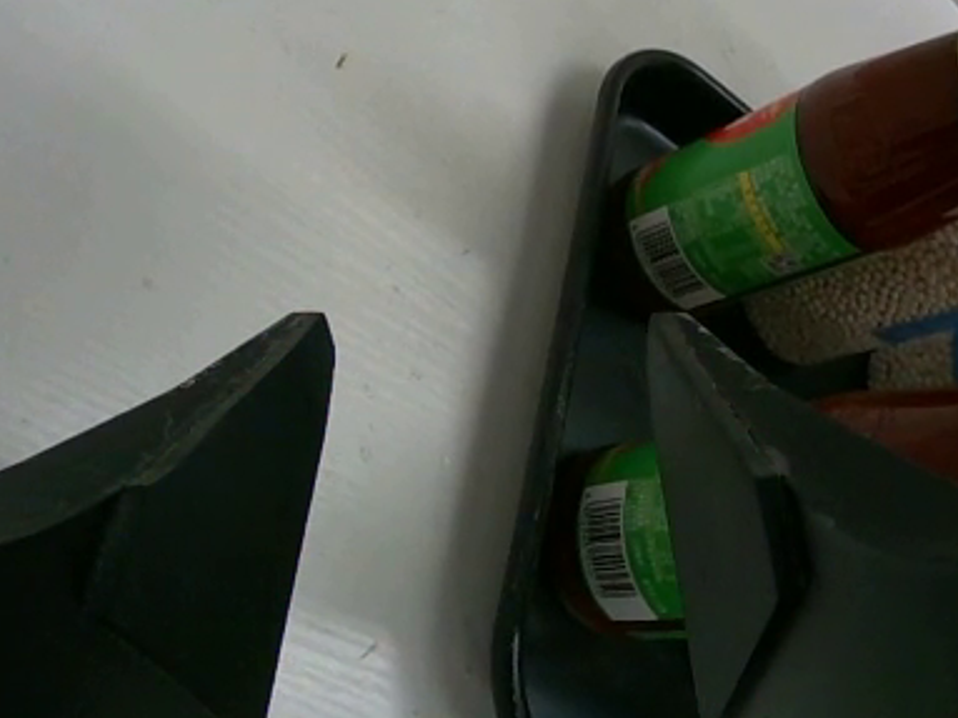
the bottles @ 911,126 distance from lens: 24.4 cm
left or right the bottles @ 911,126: right
